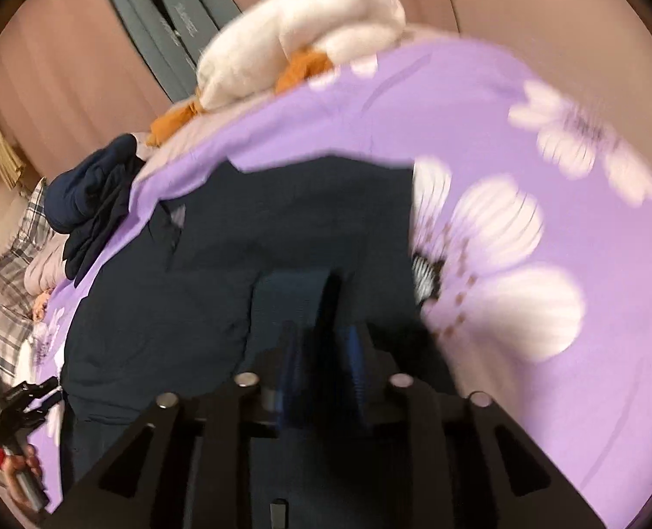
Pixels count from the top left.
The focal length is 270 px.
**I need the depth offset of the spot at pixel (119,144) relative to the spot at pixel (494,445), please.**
Roughly 39.7 cm.

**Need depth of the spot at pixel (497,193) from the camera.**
Roughly 19.5 cm.

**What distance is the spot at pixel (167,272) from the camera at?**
Roughly 28.6 cm.

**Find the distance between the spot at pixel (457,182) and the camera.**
Roughly 22.0 cm.

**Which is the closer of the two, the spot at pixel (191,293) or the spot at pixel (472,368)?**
The spot at pixel (472,368).

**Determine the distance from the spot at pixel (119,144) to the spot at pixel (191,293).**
Roughly 51.7 cm.

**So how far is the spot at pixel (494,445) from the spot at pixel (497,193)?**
Roughly 21.4 cm.

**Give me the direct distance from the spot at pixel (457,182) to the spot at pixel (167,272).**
Roughly 33.7 cm.

